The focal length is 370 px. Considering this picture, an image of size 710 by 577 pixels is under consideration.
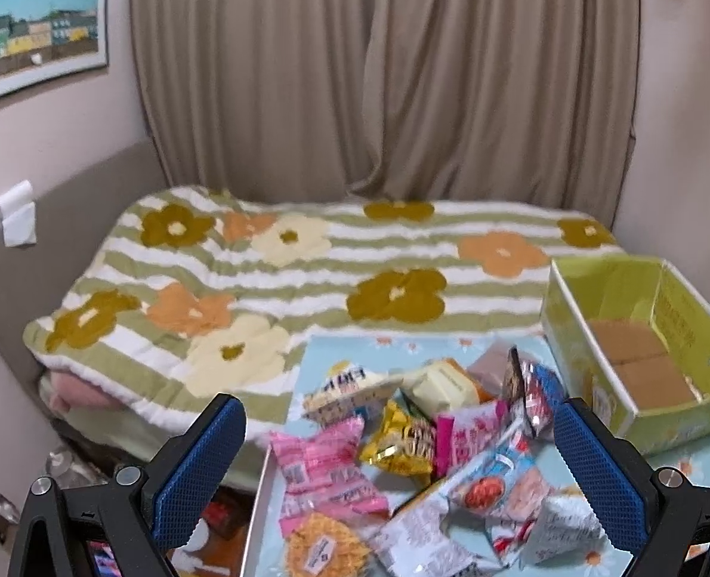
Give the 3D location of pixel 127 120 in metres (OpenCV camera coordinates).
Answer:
(-1.045, -0.740, 1.292)

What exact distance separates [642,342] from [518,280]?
52.5cm

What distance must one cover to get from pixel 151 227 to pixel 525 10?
1.65 meters

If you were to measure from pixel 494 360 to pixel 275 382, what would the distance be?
1.497ft

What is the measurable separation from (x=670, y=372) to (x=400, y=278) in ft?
2.45

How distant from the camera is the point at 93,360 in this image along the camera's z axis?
2.280 ft

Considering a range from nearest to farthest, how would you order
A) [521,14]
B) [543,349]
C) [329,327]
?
1. [543,349]
2. [329,327]
3. [521,14]

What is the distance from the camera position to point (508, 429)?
345 mm

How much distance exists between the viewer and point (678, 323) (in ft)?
1.45

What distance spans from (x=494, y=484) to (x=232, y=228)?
4.235 ft

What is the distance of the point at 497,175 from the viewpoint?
58.21 inches

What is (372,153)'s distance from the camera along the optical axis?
4.600ft

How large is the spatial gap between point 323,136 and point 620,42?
1362 mm

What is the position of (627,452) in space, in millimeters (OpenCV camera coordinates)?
(71, 44, 70)

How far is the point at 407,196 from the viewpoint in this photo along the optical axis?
157.0 cm

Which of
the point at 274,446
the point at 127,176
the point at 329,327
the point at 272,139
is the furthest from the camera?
the point at 272,139

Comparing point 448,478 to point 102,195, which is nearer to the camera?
point 448,478

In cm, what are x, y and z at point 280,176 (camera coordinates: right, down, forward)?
(-35.6, -51.5, 163.5)

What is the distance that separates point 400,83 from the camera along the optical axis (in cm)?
127.6

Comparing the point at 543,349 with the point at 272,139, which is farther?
the point at 272,139

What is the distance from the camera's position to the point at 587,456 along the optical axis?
0.269ft

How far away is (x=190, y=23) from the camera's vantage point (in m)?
1.16
